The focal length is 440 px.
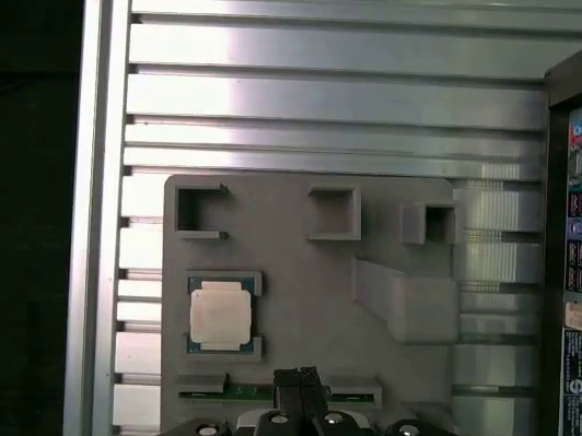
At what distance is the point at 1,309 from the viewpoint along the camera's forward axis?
3.674ft

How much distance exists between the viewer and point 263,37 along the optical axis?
0.336m

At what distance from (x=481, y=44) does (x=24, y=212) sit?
1.181 meters

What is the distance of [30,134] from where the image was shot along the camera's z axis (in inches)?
44.80

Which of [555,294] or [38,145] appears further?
[38,145]

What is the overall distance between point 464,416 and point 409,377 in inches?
2.18

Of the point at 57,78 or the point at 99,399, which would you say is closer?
the point at 99,399

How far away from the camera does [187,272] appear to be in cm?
31.2

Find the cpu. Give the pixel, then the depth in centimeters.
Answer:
(220, 317), 30.8 centimeters

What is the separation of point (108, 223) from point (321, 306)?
0.568ft

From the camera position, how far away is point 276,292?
0.324m

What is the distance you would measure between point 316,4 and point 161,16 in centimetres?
12.2

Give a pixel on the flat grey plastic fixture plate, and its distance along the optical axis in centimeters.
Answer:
(294, 268), 32.5 centimeters

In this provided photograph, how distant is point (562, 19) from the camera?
1.135 ft

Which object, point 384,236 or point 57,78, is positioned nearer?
point 384,236

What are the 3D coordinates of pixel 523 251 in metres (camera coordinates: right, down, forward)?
(0.178, 0.026, 0.340)

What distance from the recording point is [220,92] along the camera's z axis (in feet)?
1.092

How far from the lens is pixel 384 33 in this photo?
0.340 m

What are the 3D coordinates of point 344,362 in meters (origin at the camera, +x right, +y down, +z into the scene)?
(0.039, 0.107, 0.324)
